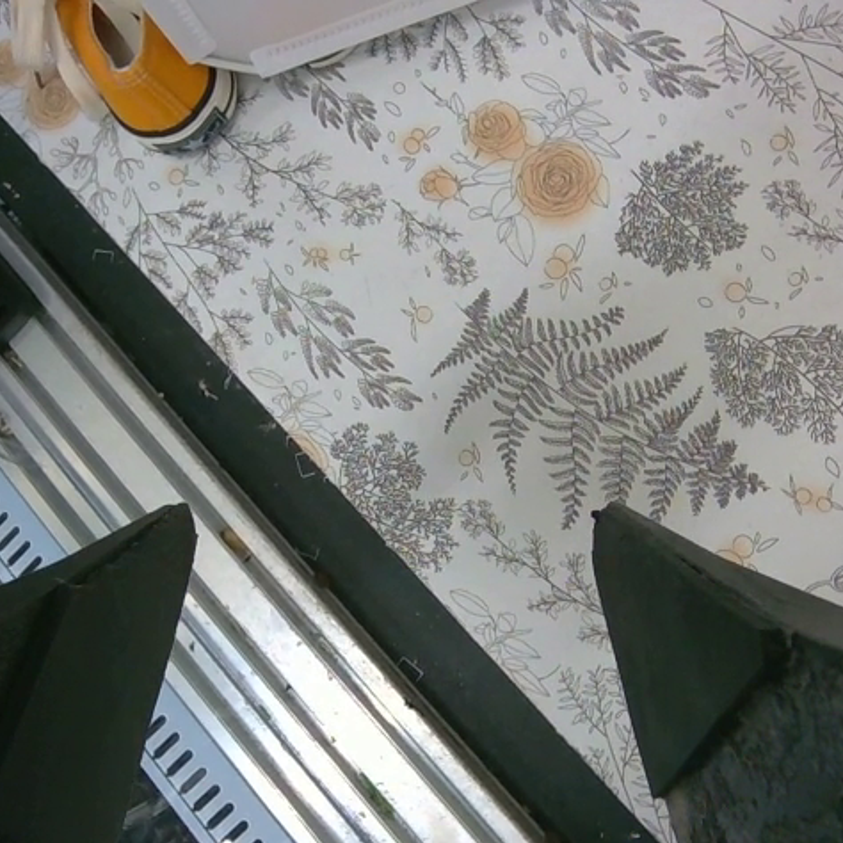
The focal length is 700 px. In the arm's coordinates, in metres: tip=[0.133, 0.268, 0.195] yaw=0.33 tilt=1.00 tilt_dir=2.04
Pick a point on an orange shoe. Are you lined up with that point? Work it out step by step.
Orange shoe: at (171, 102)
Going straight down, the gripper lands at: (480, 516)
Error right in the image ≈ -0.138 m
Error up in the image ≈ 0.198 m
Image right, in the arm's axes = (cos(yaw), sin(yaw)) = (cos(0.33), sin(0.33)) = (0.946, 0.324)
Image up, in the arm's axes = (-sin(yaw), cos(yaw)) = (-0.324, 0.946)
Move = error right × image right + error up × image up = -0.138 × (0.946, 0.324) + 0.198 × (-0.324, 0.946) = (-0.195, 0.143) m
Target = tip + move = (0.133, 0.268) + (-0.195, 0.143) = (-0.062, 0.411) m
Distance to move = √((-0.195)² + 0.143²) = 0.242 m
Lined up (within 0.02 m)? 0.242 ≥ 0.02, so no
